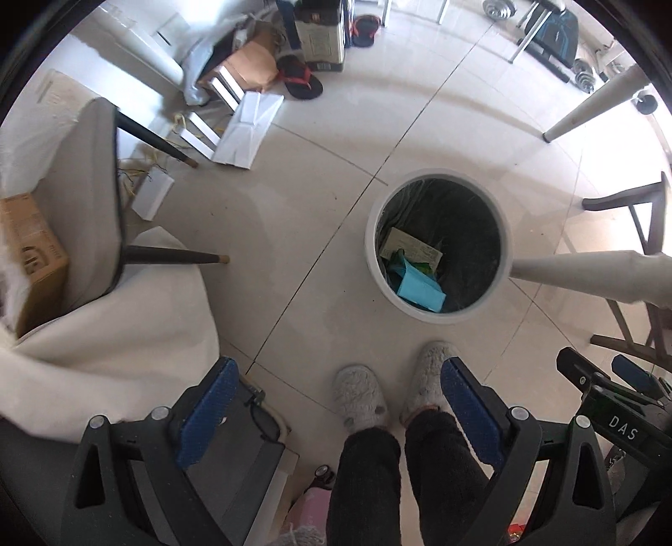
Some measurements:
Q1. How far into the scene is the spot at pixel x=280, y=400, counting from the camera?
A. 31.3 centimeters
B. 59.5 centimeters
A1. B

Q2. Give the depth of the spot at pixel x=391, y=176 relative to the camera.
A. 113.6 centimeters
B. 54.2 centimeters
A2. B

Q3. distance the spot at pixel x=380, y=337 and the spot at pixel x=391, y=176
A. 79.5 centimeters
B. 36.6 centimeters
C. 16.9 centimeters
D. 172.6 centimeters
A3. B

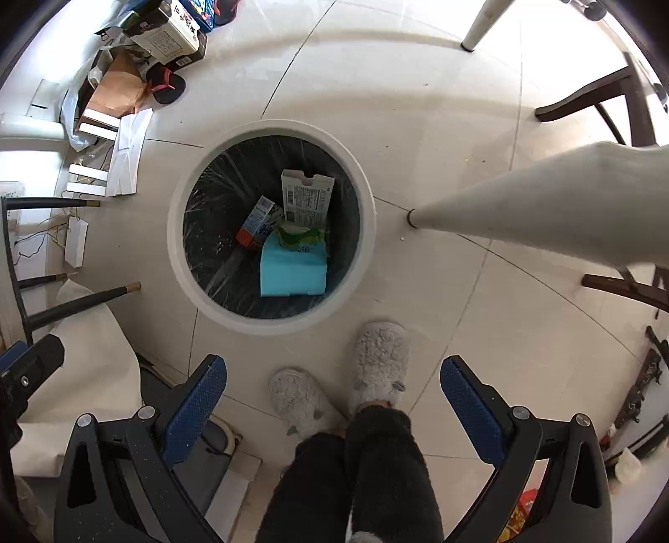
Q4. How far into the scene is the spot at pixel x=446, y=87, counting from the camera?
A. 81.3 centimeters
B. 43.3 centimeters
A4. B

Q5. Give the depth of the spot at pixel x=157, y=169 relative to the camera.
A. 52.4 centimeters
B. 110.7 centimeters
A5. A

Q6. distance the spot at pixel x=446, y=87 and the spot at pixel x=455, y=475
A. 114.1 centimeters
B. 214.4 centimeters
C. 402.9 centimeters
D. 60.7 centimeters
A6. A

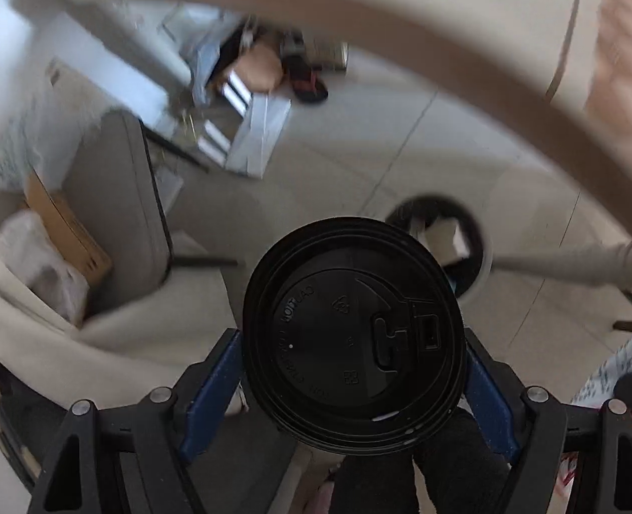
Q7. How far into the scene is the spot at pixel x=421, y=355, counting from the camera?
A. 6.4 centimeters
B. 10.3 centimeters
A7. B

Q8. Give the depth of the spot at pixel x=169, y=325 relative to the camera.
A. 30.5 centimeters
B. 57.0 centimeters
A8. B

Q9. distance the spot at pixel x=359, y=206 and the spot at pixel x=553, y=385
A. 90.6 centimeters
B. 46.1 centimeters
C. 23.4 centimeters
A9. A

